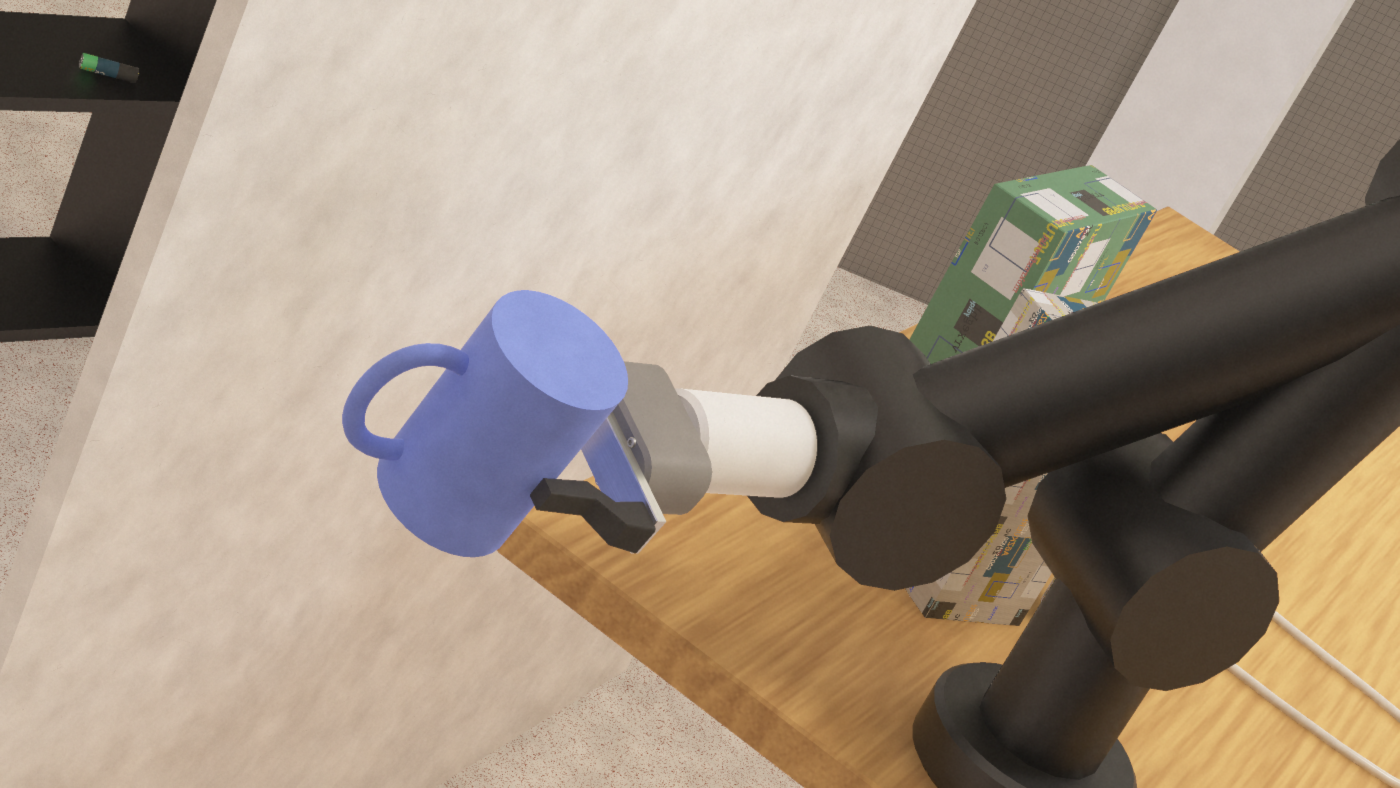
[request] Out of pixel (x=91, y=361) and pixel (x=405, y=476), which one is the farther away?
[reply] Between pixel (x=91, y=361) and pixel (x=405, y=476), the object deeper in the scene is pixel (x=91, y=361).
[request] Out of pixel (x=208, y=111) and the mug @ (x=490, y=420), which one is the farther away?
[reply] Between pixel (x=208, y=111) and the mug @ (x=490, y=420), the object deeper in the scene is pixel (x=208, y=111).
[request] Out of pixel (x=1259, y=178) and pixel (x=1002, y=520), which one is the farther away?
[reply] Between pixel (x=1259, y=178) and pixel (x=1002, y=520), the object deeper in the scene is pixel (x=1259, y=178).
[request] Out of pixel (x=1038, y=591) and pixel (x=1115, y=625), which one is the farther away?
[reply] Between pixel (x=1038, y=591) and pixel (x=1115, y=625), the object deeper in the scene is pixel (x=1038, y=591).
